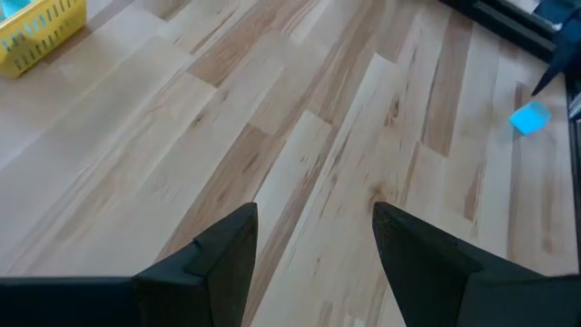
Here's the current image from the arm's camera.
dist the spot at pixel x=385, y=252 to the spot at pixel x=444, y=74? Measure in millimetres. roughly 397 mm
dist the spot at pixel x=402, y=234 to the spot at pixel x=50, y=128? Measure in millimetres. roughly 288 mm
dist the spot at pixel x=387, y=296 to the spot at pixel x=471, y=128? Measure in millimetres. roughly 252 mm
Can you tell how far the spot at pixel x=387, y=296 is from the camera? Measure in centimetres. roughly 26.2 cm
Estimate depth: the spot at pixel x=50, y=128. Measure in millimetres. roughly 244 mm
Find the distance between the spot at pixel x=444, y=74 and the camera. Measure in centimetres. roughly 41.1 cm
